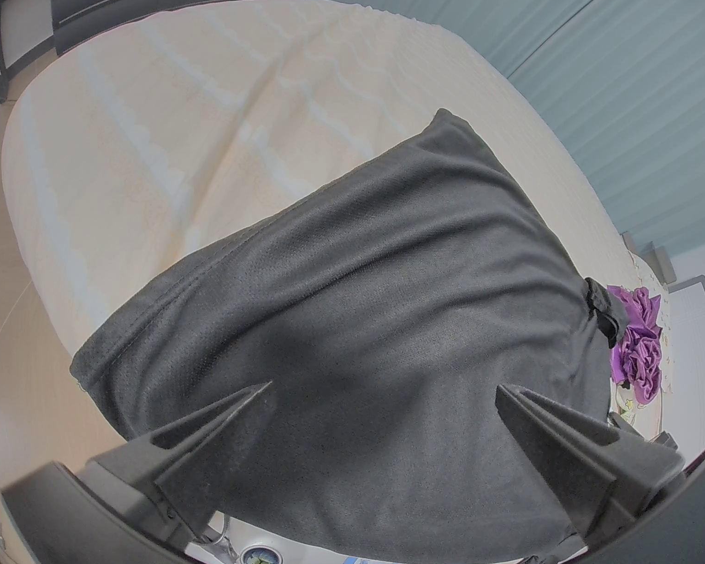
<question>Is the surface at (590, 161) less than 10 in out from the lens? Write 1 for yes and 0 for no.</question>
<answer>0</answer>
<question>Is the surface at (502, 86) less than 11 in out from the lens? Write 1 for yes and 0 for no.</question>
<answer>0</answer>
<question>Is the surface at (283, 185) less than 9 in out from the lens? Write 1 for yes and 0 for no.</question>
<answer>1</answer>
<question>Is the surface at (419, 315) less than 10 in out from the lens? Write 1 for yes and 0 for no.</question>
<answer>1</answer>
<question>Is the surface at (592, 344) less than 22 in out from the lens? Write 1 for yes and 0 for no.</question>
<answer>1</answer>
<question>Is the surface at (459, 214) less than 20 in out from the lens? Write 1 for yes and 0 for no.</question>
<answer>1</answer>
